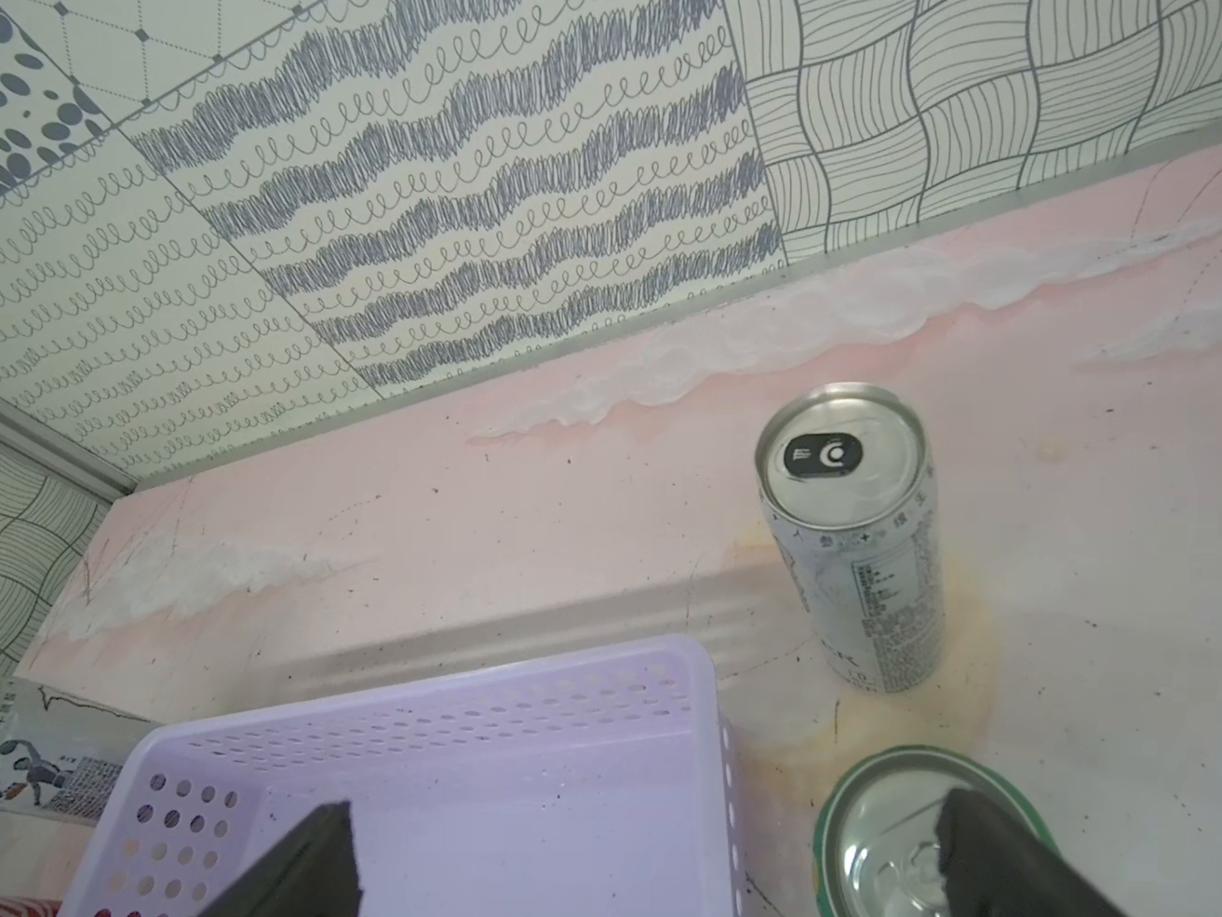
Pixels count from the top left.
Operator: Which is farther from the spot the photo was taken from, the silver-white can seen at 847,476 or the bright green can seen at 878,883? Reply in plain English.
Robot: The silver-white can, I'd say.
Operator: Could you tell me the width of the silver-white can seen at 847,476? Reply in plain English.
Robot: Probably around 48 millimetres.
